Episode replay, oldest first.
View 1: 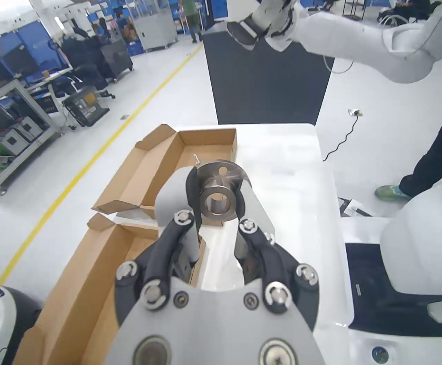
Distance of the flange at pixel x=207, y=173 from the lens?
12.8 centimetres
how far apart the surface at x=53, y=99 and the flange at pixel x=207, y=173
353.6 centimetres
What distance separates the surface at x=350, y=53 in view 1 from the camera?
36.3 centimetres
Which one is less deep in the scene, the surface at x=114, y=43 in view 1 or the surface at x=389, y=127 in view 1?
the surface at x=389, y=127 in view 1
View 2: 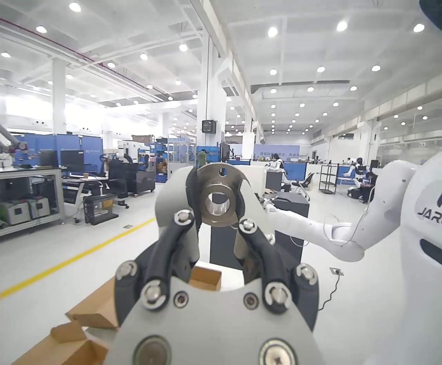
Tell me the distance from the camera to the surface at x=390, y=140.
539.3 centimetres
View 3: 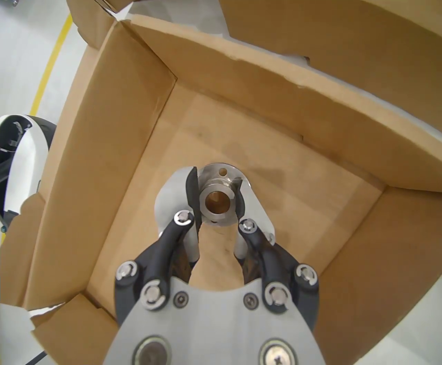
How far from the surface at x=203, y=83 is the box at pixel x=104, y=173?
12.2 centimetres
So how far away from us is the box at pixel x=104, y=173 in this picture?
15.4 centimetres
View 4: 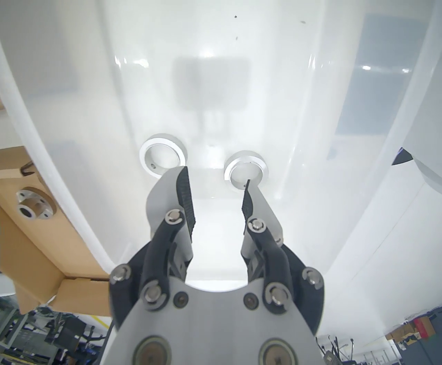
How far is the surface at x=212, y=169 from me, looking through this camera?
19.5 centimetres
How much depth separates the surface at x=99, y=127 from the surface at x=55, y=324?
212.6 centimetres
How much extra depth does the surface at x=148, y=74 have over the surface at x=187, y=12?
2.4 centimetres
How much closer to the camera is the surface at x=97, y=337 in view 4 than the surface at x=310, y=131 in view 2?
356.0 centimetres
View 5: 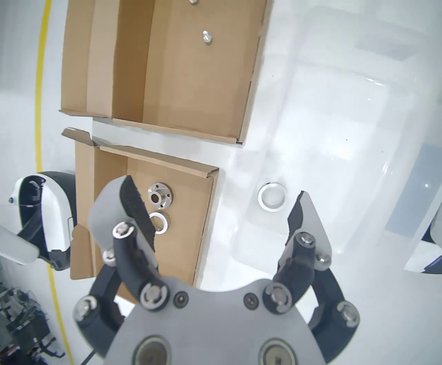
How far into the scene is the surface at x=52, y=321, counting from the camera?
214.6 centimetres
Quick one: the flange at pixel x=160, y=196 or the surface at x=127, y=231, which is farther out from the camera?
the flange at pixel x=160, y=196
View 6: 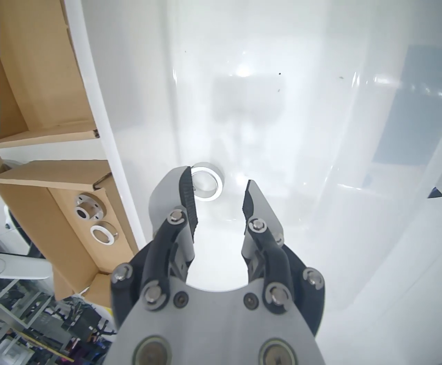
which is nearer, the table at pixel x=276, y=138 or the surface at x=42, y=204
the table at pixel x=276, y=138
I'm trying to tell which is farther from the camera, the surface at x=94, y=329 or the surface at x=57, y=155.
the surface at x=94, y=329
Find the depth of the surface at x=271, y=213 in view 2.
61.4 centimetres
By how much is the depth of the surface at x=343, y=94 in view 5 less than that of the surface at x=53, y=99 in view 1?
209.3 centimetres
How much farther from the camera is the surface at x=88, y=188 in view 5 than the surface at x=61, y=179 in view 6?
30.1 centimetres
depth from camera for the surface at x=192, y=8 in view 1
443.5 centimetres
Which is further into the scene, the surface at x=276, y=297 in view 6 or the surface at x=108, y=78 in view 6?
the surface at x=108, y=78 in view 6
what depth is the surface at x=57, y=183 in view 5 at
106.9 centimetres
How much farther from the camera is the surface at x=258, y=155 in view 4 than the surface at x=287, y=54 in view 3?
5.2 centimetres
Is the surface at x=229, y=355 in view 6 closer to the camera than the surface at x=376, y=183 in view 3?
yes
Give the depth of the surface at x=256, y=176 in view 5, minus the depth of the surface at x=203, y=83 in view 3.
15.0 centimetres
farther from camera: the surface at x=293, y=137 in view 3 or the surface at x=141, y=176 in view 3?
the surface at x=141, y=176 in view 3
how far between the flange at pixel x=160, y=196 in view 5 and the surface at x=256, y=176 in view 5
18.6 centimetres
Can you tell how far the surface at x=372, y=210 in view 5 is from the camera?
24.6 centimetres
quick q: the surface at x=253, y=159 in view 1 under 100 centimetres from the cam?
yes
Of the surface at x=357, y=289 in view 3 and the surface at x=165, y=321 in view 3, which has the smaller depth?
the surface at x=165, y=321 in view 3
